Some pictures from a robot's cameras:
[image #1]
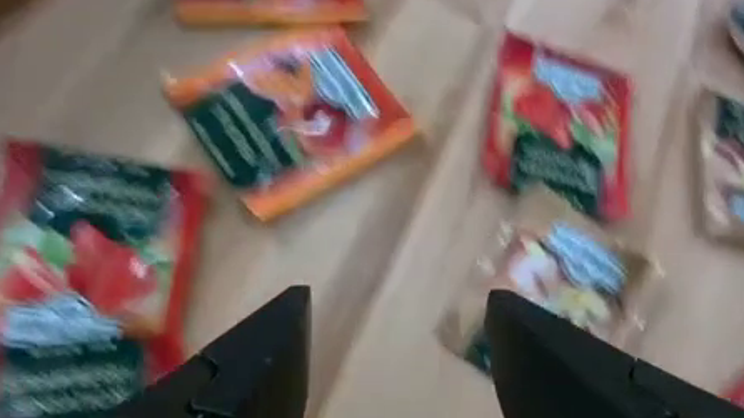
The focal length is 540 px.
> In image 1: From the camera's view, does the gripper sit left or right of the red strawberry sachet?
right
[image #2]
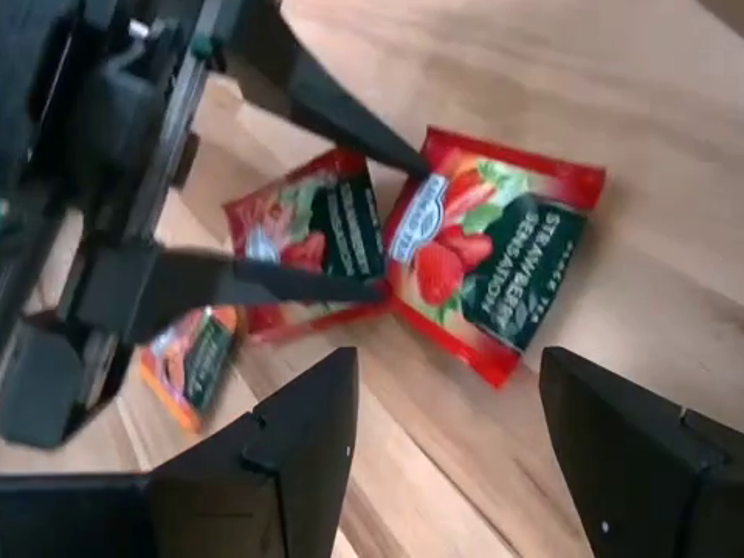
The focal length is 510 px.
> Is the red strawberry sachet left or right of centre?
right
